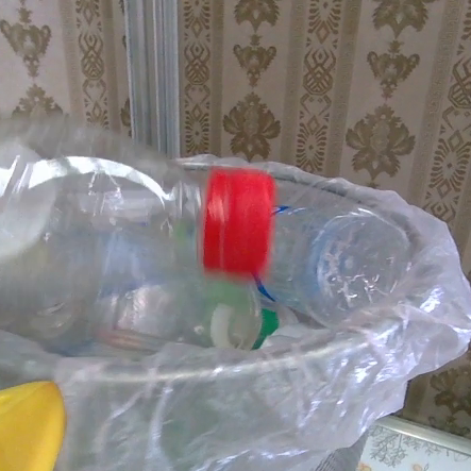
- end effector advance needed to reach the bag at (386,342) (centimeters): 3.8
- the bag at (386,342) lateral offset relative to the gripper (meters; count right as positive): 0.038
